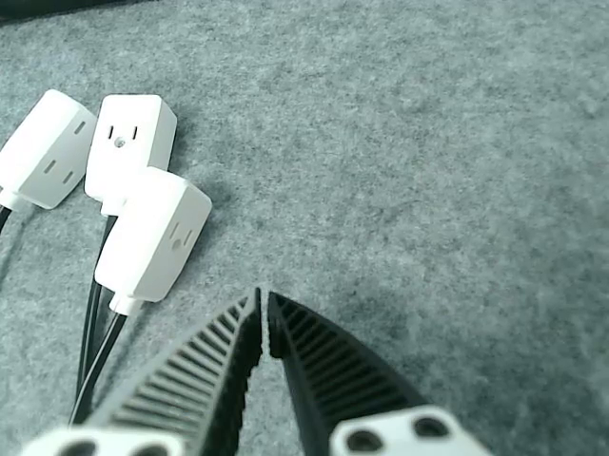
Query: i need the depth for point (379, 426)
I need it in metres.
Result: 0.074 metres
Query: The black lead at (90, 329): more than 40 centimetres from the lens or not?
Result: no
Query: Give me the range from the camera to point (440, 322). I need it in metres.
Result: 0.159 metres
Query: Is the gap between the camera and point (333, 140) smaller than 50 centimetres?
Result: yes
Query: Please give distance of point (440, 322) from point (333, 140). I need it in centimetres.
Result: 9.1 centimetres
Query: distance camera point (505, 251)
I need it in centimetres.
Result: 16.5 centimetres
